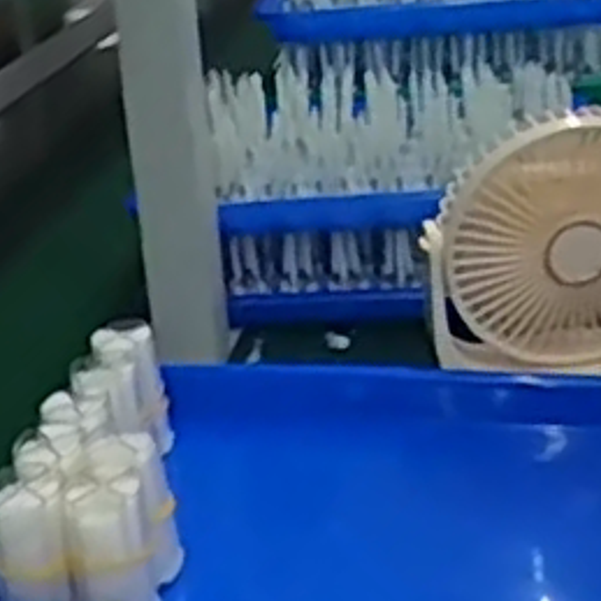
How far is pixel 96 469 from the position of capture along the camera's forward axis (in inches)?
22.97

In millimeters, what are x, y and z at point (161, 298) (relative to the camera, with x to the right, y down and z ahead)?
(-87, -1, 802)

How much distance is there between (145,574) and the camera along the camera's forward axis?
57.1 cm

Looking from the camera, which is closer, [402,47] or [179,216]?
[179,216]

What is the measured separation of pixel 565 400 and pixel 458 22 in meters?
0.412

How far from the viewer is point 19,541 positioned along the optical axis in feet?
1.844

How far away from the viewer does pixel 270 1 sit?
1.102 meters

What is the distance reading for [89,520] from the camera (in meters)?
0.557

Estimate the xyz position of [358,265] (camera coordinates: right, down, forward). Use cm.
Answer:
(3.9, -2.4, 88.2)

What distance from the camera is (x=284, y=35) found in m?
1.057

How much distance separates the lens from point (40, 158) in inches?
84.58

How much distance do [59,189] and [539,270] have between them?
1.485 meters

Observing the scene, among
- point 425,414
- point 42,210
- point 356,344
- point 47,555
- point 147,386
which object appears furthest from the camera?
point 42,210

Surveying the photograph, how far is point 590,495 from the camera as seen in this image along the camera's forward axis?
28.92 inches

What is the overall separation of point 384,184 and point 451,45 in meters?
0.221

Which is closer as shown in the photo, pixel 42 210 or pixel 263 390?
pixel 263 390

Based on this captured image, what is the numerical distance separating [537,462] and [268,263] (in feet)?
0.852

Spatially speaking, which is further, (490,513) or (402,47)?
(402,47)

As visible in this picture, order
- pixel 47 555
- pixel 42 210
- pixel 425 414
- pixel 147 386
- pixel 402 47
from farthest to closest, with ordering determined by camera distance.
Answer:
pixel 42 210, pixel 402 47, pixel 425 414, pixel 147 386, pixel 47 555

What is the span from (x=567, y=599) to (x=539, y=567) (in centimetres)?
2.8

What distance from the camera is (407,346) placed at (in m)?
0.840

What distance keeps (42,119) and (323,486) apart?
1.516 m

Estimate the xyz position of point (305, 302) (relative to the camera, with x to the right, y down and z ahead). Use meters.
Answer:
(0.003, 0.002, 0.866)
